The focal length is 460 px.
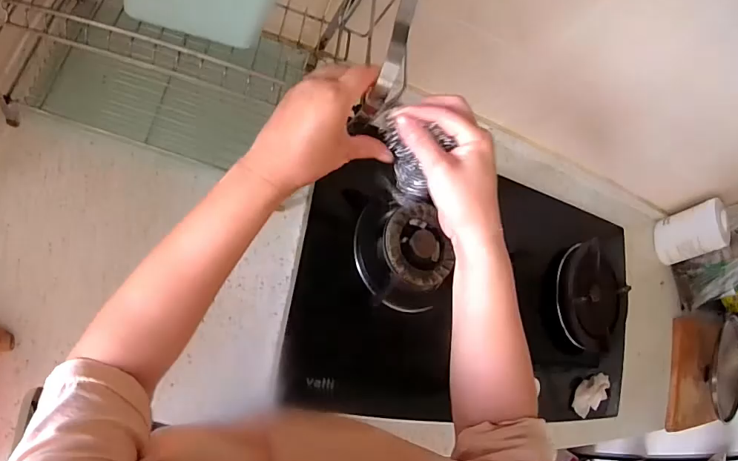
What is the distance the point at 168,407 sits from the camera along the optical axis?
1.671 ft

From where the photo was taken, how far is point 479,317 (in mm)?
364

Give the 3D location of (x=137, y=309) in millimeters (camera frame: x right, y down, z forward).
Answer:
(-156, 59, 283)

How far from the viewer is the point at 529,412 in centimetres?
37.6

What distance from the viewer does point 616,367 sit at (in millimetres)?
929

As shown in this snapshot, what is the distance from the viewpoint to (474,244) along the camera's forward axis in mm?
346

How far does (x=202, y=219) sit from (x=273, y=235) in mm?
322

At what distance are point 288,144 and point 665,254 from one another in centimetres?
120.7

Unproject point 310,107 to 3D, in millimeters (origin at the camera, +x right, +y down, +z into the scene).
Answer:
(-41, -88, 317)

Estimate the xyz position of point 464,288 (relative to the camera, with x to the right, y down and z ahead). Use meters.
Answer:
(0.080, 0.048, 0.372)

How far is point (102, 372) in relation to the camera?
0.876ft

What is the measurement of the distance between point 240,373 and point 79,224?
0.285 m

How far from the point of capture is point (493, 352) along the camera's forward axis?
14.40 inches

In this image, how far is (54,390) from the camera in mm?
245

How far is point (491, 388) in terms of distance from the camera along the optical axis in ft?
1.215
